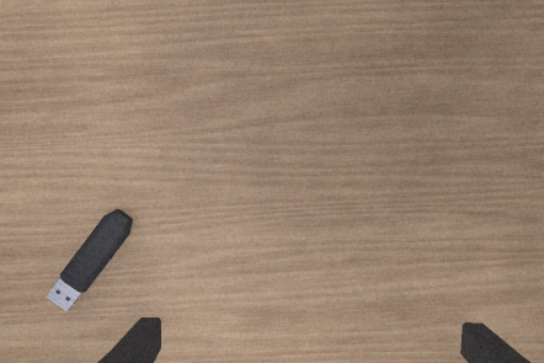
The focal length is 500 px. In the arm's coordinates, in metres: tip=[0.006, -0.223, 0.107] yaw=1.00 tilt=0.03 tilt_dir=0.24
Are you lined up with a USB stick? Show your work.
USB stick: pixel (91, 259)
Spot straight below the gripper: (292, 238)
Error right in the picture: about -0.090 m
Error up in the picture: about -0.008 m
Picture right, in the arm's axes = (cos(yaw), sin(yaw)) = (cos(1.00), sin(1.00)) = (0.540, 0.841)
Picture up, in the arm's axes = (-sin(yaw), cos(yaw)) = (-0.841, 0.540)
Move = error right * picture right + error up * picture up = -0.090 * (0.540, 0.841) + (-0.008) * (-0.841, 0.540) = (-0.042, -0.080) m
New position = tip + move = (0.006, -0.223) + (-0.042, -0.080) = (-0.036, -0.303) m
Length of the move = sqrt((-0.042)^2 + (-0.080)^2) = 0.090 m
Lined up (within 0.02 m)? 0.090 >= 0.02, so no
